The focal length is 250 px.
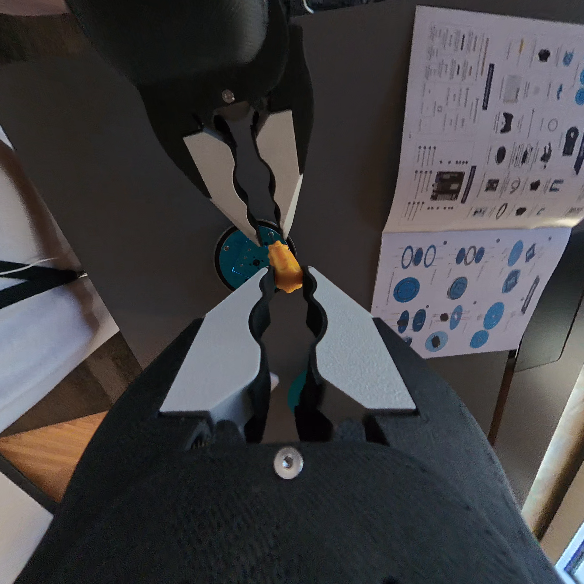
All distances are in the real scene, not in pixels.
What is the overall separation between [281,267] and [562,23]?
393mm

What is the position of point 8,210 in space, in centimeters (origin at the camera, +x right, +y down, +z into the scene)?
(-26.0, -7.5, 22.5)

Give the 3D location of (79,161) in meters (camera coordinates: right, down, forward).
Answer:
(-0.202, -0.124, 0.234)

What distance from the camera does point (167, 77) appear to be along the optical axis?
6.4cm

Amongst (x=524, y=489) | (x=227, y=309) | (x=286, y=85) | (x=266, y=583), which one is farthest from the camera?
(x=524, y=489)

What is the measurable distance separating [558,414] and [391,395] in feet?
2.543

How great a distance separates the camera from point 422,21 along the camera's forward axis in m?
0.230

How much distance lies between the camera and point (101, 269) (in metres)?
0.275

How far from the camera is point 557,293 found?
1.300 feet

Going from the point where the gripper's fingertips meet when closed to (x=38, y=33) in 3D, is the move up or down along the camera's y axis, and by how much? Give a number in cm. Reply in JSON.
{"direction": "up", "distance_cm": 93.6}

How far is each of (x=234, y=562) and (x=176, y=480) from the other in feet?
0.056

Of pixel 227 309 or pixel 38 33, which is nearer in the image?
pixel 227 309

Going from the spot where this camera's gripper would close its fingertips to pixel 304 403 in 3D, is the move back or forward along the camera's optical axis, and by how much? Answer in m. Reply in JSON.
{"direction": "forward", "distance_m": 0.213}

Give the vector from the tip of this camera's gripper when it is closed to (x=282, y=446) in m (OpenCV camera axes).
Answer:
(0.000, 0.047, -0.100)

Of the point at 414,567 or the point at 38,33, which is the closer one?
the point at 414,567

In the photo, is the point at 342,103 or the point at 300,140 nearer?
the point at 300,140

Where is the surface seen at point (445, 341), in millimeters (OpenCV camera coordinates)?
(251, 82, 402)

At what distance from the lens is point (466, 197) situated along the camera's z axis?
292 mm

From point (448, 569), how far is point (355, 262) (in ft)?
0.986

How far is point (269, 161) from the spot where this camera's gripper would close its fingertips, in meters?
0.076

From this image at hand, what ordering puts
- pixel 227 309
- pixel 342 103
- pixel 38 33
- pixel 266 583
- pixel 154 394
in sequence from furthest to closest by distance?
pixel 38 33 → pixel 342 103 → pixel 227 309 → pixel 154 394 → pixel 266 583

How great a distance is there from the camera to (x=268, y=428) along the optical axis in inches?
16.53

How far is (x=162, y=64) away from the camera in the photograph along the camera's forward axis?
60 millimetres

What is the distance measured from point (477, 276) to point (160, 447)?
429 millimetres

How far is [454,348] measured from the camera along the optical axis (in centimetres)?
41.2

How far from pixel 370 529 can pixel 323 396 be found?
0.031 meters

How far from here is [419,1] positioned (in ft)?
0.738
